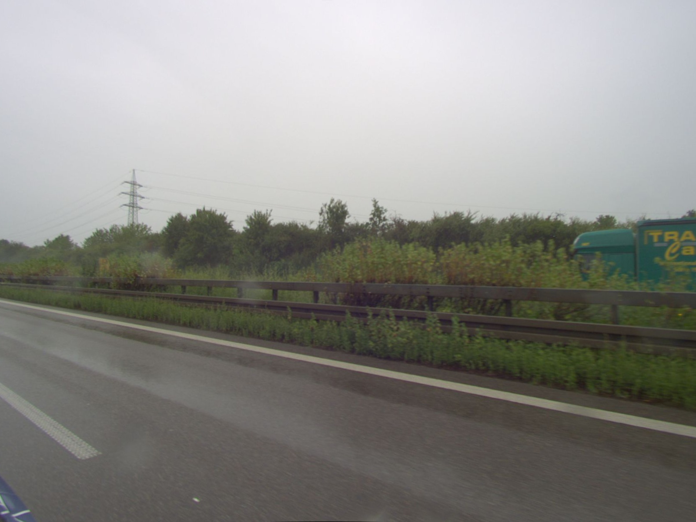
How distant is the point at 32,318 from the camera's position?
12.9 metres

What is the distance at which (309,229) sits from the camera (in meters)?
49.0

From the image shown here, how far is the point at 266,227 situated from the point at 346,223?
11044 mm

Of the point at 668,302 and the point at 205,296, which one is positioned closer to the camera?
the point at 668,302

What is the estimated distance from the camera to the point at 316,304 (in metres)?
8.51

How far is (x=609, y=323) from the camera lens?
5.46 m

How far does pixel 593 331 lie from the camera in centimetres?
559

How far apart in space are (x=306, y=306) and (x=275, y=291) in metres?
1.86

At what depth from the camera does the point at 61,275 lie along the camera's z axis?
65.5 feet

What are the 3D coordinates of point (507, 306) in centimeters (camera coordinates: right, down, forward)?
(247, 69, 686)

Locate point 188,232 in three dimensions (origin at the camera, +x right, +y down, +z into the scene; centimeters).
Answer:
(-2404, -413, 6438)

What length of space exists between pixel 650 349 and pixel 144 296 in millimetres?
12707

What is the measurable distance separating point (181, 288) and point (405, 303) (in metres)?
7.07

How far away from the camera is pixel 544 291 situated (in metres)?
6.15

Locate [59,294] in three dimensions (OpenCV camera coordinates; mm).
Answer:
(-11785, 1341, 17234)

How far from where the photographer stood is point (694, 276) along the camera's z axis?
5331mm

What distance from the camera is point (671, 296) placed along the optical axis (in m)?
5.29

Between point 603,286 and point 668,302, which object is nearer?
point 668,302

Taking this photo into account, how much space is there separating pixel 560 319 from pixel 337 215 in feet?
125

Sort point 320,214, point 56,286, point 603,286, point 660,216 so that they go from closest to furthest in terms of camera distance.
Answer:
point 603,286 → point 660,216 → point 56,286 → point 320,214

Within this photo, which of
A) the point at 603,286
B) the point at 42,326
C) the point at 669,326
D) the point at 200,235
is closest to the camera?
the point at 669,326

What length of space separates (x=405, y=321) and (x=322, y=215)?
38.3m

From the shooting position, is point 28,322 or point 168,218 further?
point 168,218
